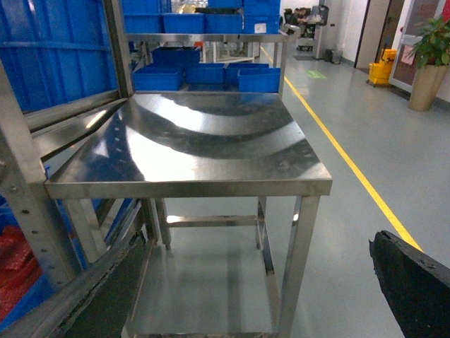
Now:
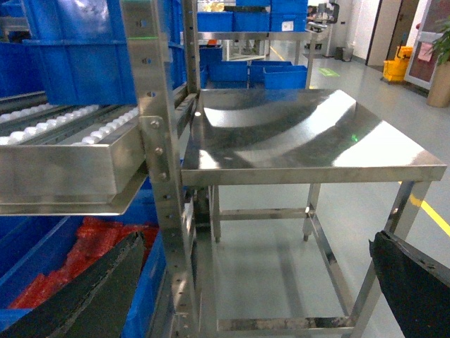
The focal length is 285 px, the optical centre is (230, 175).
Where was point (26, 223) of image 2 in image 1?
out of view
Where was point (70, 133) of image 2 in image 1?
out of view
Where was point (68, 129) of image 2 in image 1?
out of view
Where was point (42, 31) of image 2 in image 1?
out of view
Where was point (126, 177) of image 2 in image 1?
out of view
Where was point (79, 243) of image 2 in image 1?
out of view
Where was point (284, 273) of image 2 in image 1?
[229, 282]
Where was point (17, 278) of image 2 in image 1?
out of view
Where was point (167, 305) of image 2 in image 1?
hidden
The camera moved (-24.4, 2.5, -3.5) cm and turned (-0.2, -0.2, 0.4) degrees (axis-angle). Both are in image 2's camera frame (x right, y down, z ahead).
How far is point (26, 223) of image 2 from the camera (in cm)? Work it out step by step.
In image 1: out of view, so can't triangulate
Estimated depth ≈ 92.7 cm
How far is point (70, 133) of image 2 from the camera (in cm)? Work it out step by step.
In image 1: out of view, so can't triangulate
Estimated depth ≈ 65.4 cm
